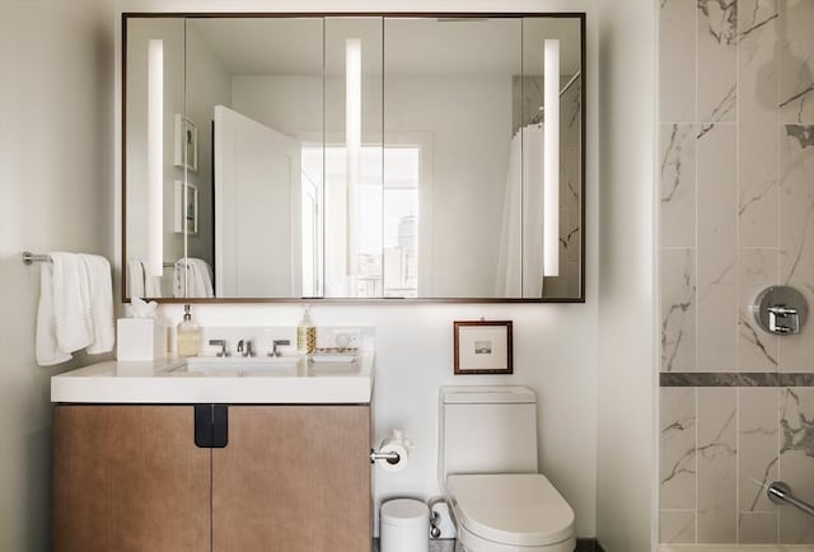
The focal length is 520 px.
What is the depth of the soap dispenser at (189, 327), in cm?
191.2
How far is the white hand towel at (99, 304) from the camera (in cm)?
172.1
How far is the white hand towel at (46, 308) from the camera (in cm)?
156.5
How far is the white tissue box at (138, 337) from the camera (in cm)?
177.5
